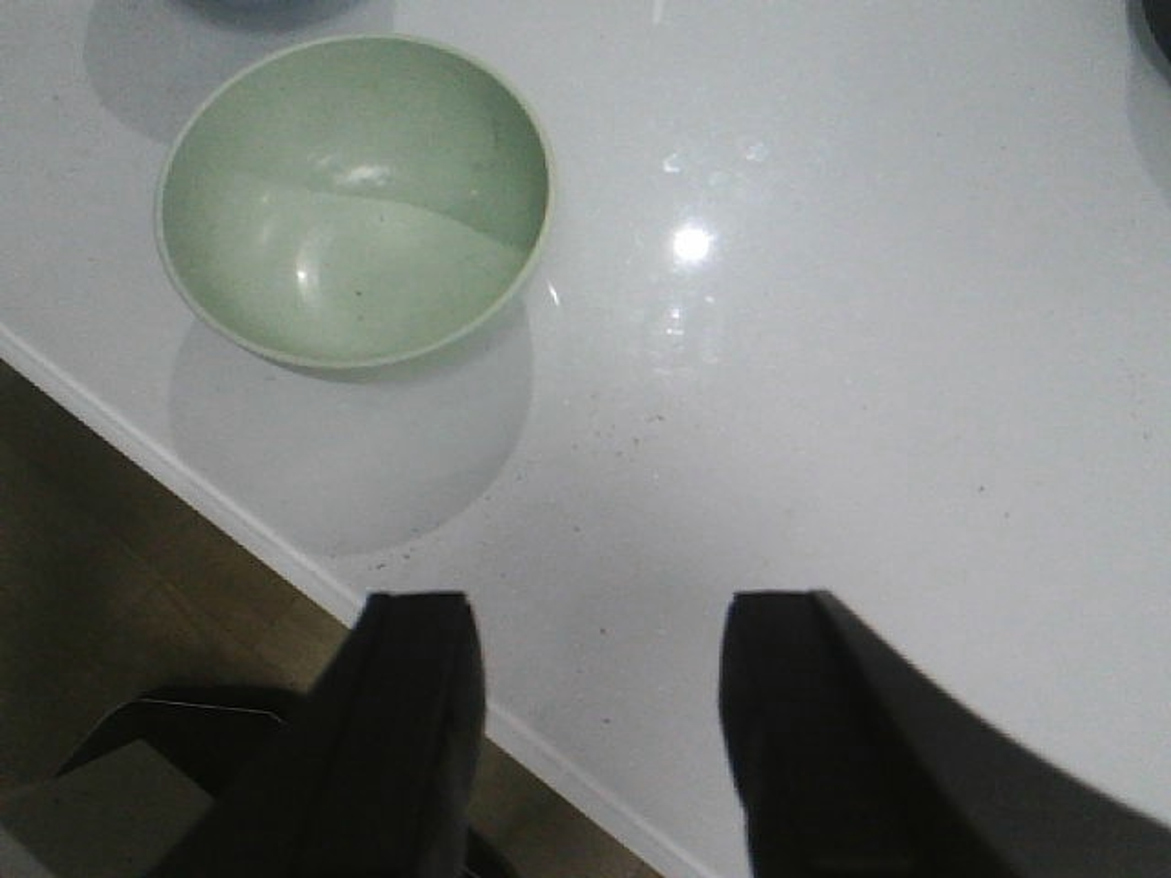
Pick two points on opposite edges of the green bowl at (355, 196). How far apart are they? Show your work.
True size ≈ 13.0 cm
Opposite edges: (158, 202), (549, 202)
Apparent size = 549 - 158 = 391 px
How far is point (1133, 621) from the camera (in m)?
0.316
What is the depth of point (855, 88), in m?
0.393
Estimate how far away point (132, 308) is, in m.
0.353
